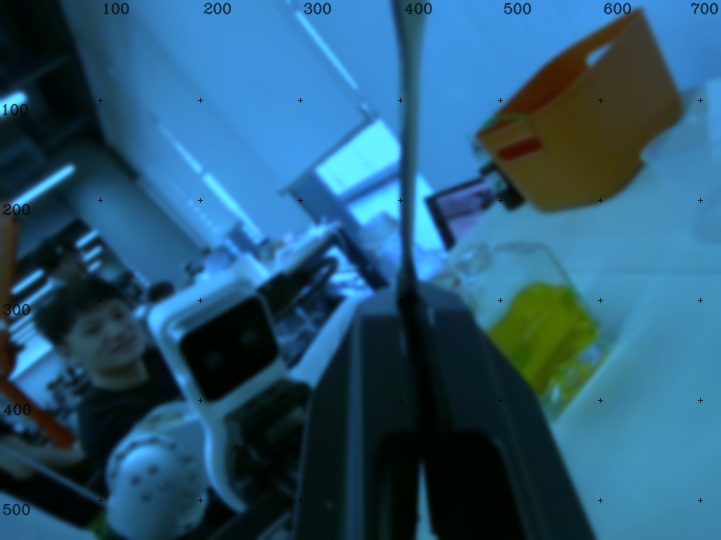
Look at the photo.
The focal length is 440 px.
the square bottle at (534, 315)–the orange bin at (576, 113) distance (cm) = 29.0
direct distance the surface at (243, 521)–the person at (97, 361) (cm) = 91.9
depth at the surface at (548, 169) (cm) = 55.8
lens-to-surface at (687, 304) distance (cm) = 34.9
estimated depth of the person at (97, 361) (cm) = 93.2
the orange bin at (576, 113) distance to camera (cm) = 50.3
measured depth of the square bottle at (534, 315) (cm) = 34.4
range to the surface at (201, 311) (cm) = 18.8
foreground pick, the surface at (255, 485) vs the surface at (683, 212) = surface at (255, 485)
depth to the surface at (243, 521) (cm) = 17.7
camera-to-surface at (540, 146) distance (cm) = 54.2
